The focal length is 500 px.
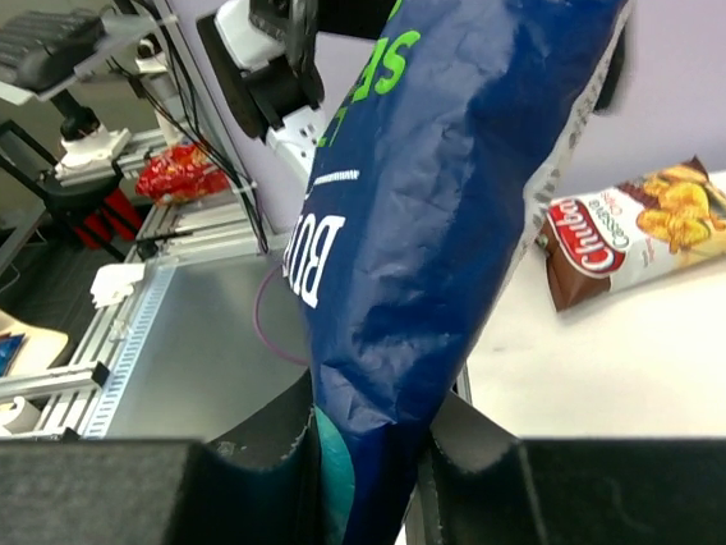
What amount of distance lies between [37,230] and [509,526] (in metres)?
3.316

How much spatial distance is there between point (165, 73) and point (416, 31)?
722 millimetres

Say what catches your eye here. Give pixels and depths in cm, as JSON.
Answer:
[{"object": "bag", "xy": [446, 218], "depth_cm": 7.8}]

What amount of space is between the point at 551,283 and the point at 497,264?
1.961 ft

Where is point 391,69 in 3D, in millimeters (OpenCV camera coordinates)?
(5, -38, 95)

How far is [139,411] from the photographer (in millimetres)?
689

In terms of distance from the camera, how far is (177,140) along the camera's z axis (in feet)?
3.832

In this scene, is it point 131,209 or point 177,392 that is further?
point 131,209

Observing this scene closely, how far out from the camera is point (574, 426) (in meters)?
0.524

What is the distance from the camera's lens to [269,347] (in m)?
0.715

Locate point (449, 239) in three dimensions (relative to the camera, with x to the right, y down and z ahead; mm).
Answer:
(14, -5, 78)

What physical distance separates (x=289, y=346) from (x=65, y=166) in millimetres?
961

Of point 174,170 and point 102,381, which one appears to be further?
point 174,170

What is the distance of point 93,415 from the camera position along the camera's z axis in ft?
2.313

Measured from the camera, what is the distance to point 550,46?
0.077 meters

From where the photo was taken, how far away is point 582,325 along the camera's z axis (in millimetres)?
614

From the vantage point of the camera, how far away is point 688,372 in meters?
0.535

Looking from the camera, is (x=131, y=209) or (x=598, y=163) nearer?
(x=598, y=163)
